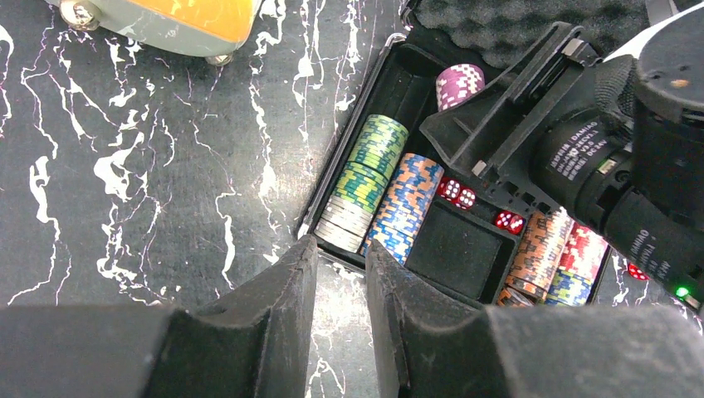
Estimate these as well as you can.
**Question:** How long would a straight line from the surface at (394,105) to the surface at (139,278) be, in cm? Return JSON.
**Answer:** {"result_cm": 27.0}

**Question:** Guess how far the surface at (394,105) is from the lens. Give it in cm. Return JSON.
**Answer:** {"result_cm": 33.8}

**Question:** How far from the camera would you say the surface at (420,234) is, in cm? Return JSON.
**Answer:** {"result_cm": 34.3}

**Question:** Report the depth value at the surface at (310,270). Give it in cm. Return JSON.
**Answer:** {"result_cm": 12.8}

